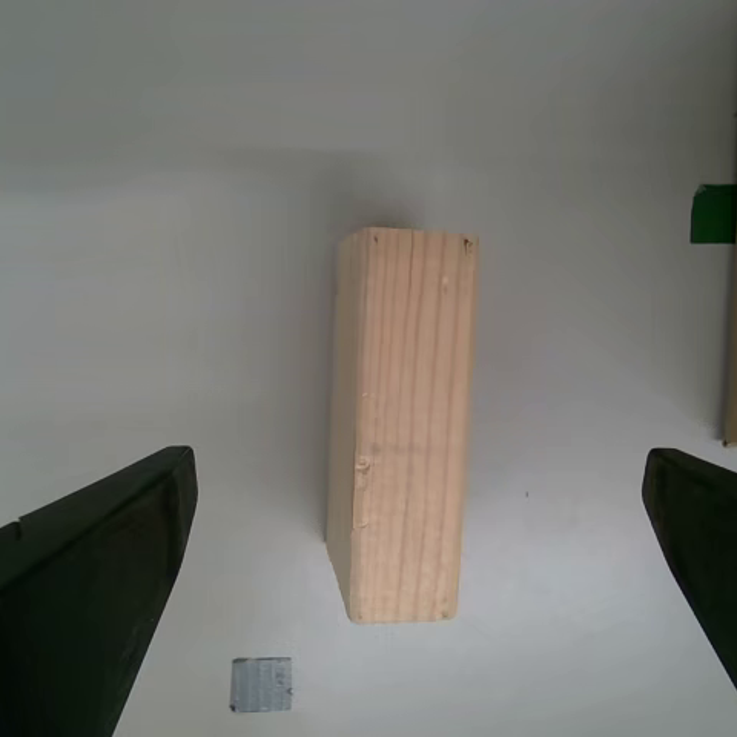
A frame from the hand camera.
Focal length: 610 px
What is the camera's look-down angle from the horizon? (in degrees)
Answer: 78 deg
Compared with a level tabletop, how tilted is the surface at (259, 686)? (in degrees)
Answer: 1 deg
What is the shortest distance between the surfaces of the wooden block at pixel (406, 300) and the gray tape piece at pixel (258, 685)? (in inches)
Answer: 2.3 inches
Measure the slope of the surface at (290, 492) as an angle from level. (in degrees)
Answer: 0 deg
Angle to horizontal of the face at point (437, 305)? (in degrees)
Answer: 1 deg
